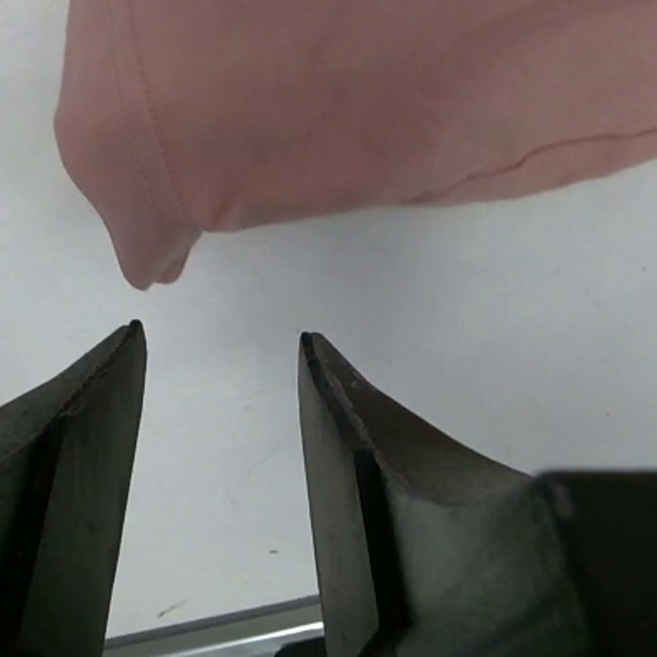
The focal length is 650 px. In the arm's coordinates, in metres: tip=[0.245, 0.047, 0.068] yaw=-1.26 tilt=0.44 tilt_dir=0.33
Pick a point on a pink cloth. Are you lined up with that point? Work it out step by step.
Pink cloth: at (413, 47)
Where the gripper would land: (232, 235)
Error right in the image ≈ 0.049 m
Error up in the image ≈ 0.059 m
Image right, in the arm's axes = (cos(yaw), sin(yaw)) = (cos(-1.26), sin(-1.26)) = (0.306, -0.952)
Image up, in the arm's axes = (-sin(yaw), cos(yaw)) = (0.952, 0.306)
Move = error right × image right + error up × image up = 0.049 × (0.306, -0.952) + 0.059 × (0.952, 0.306) = (0.071, -0.029) m
Target = tip + move = (0.245, 0.047) + (0.071, -0.029) = (0.316, 0.018) m
Distance to move = √(0.071² + (-0.029)²) = 0.077 m
Lined up (within 0.02 m)? 0.077 ≥ 0.02, so no
